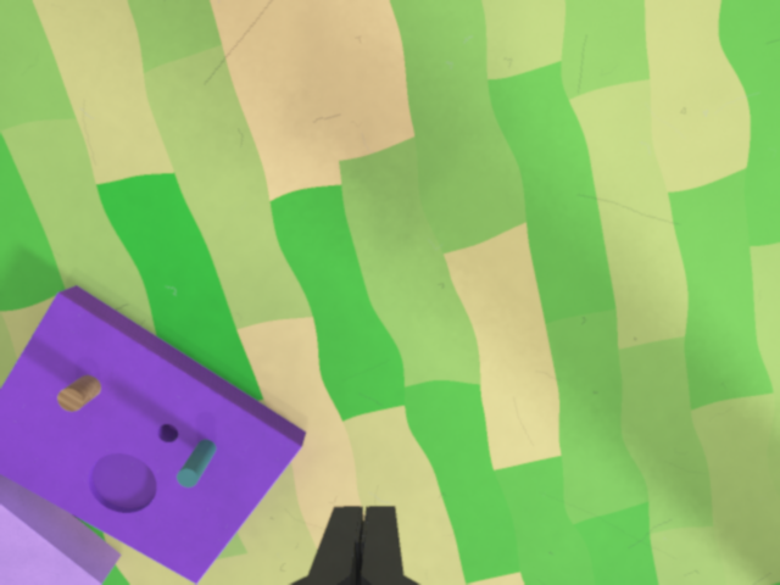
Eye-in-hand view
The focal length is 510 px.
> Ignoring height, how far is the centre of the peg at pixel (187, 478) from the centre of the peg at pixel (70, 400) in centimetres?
Around 5.9 centimeters
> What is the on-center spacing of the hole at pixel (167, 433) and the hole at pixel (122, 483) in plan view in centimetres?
Around 3.5 centimeters
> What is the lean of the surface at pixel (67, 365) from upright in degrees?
Around 90°
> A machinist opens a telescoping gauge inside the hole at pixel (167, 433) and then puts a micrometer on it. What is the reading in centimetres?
Around 0.9 centimeters
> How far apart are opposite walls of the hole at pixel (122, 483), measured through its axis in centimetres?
Around 3.2 centimeters
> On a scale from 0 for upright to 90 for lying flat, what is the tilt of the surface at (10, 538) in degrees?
Around 90°
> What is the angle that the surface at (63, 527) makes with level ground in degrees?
Around 90°
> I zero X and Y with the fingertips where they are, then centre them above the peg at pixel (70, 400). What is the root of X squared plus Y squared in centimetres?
Around 12.7 centimeters
